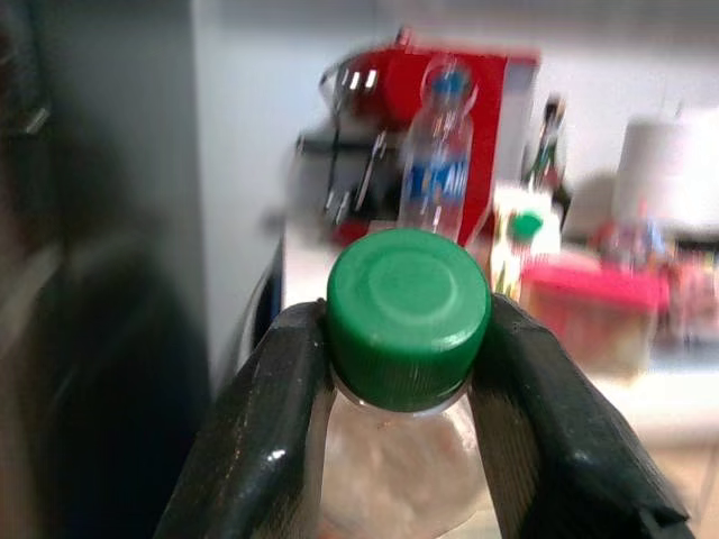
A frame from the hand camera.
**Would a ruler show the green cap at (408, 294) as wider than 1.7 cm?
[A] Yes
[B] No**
[A] Yes

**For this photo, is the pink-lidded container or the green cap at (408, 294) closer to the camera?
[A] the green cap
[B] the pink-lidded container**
[A] the green cap

